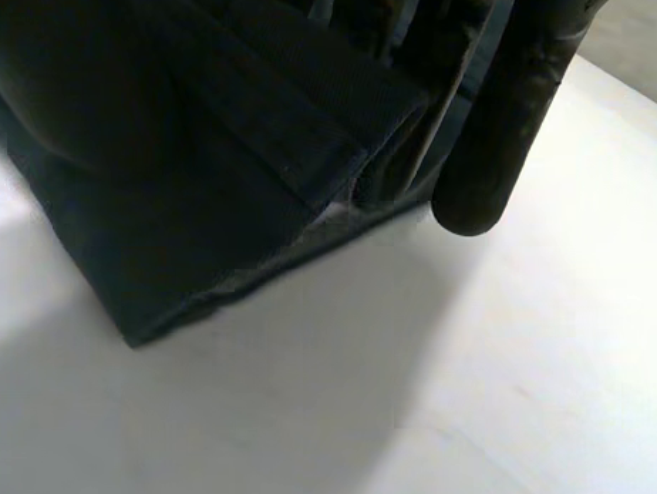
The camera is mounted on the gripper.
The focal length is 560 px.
From the camera's point of view, is the spot at pixel <283, 469> or the spot at pixel <387, 373> farther away?
(1) the spot at pixel <387, 373> (2) the spot at pixel <283, 469>
=> 1
Please report the distance between the lens and the spot at pixel <262, 433>.
(1) 19.8 cm (2) 11.0 cm (3) 64.4 cm (4) 35.7 cm
=> 2
Say the depth of the spot at pixel <262, 432>.
(1) 11.0 cm (2) 21.6 cm
=> 1
the camera and the spot at pixel <474, 346> less than 30 cm apart?
(1) No (2) Yes
=> 2
